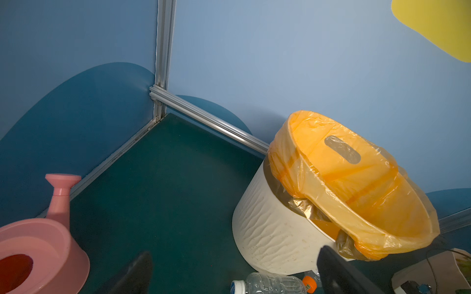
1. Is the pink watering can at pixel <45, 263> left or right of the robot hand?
Left.
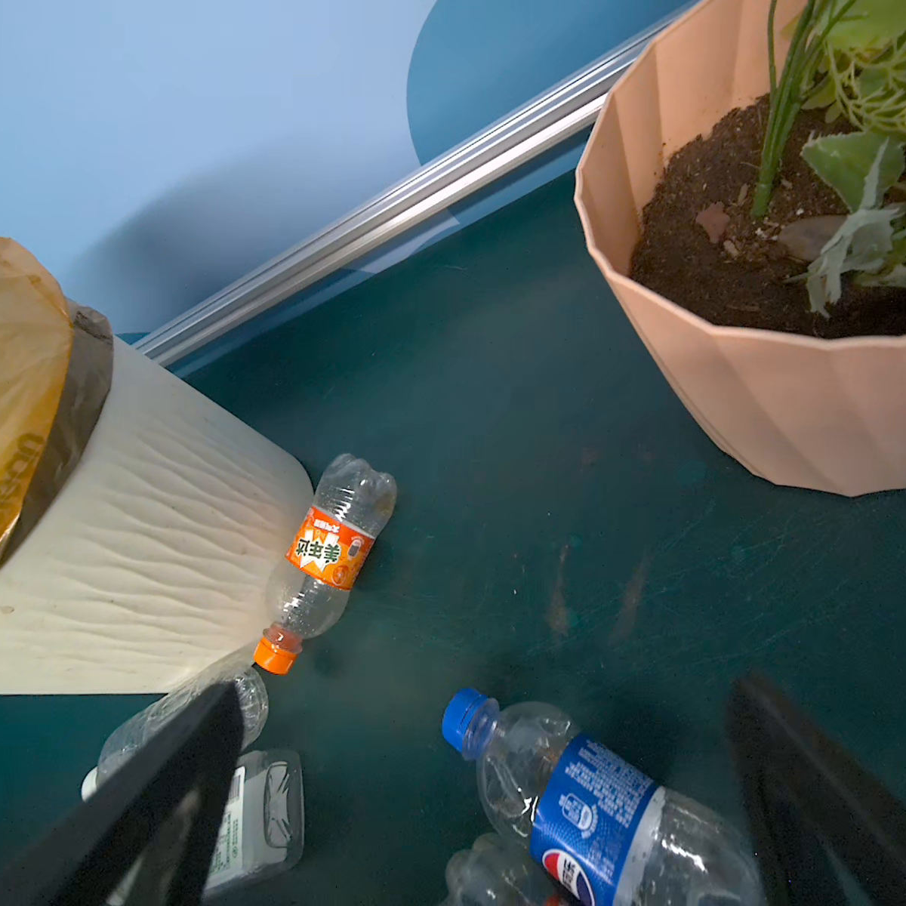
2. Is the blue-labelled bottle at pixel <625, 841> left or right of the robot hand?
Right.
